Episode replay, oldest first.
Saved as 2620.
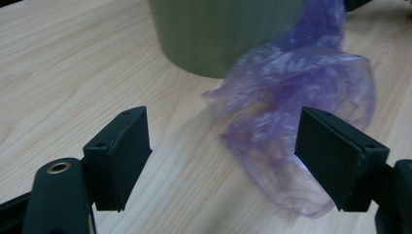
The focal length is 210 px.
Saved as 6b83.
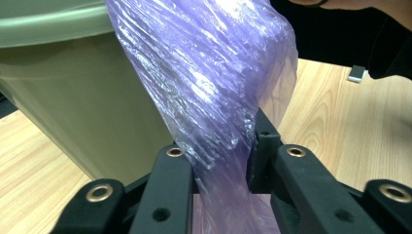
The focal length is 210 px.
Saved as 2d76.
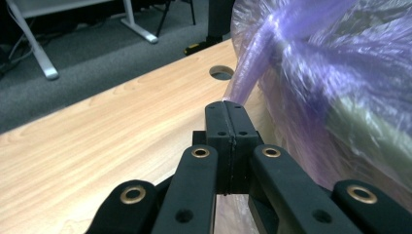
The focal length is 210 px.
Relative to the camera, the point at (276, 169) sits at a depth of 6.7cm.
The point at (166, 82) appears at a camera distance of 38.1cm.
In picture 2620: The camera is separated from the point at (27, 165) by 17.3cm.
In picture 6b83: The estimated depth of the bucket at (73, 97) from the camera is 12.5cm.
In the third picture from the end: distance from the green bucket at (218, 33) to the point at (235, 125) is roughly 8.6cm
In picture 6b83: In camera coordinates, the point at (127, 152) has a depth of 16.0cm.
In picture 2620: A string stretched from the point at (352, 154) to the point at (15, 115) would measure 27.0cm.
